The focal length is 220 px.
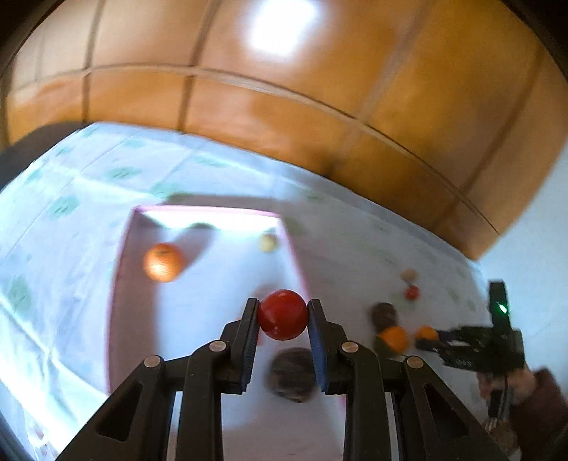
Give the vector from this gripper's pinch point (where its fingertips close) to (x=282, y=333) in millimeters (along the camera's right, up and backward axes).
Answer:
(0, -10, 23)

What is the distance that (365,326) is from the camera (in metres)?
0.257

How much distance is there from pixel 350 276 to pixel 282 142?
0.324 metres

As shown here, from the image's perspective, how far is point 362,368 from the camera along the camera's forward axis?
6.4 cm

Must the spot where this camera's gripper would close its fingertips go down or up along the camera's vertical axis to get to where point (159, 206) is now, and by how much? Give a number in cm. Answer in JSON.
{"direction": "up", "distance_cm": 8.3}

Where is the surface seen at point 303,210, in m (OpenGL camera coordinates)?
(0.036, 0.063, -0.367)

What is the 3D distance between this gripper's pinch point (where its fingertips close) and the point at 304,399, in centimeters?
9.9

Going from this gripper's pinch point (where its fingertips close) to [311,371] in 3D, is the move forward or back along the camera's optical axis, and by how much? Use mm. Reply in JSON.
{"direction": "forward", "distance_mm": 31}

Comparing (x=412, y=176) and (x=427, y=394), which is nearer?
(x=427, y=394)

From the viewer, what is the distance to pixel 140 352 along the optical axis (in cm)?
14.4

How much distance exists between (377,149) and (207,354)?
50.9cm

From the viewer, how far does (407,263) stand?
0.403 metres

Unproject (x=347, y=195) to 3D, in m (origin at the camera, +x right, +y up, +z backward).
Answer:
(0.148, 0.119, -0.473)

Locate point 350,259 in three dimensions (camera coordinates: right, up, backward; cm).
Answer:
(10.8, -1.9, -33.3)

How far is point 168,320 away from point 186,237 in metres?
0.104

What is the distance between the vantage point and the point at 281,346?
7.90 inches

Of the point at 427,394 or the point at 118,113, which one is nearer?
the point at 427,394

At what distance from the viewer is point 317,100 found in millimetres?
369

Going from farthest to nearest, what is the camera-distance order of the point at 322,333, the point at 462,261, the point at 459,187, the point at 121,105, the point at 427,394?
1. the point at 462,261
2. the point at 459,187
3. the point at 121,105
4. the point at 322,333
5. the point at 427,394

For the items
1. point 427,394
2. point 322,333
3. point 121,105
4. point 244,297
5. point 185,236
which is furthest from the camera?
point 121,105

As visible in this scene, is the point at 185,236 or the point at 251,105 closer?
the point at 185,236

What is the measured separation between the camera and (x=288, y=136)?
433mm

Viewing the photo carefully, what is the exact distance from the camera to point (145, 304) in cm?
17.4

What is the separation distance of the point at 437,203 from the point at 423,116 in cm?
26.0

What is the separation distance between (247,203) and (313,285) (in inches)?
6.22

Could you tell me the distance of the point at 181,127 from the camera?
0.420m

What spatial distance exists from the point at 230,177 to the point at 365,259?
0.885 feet
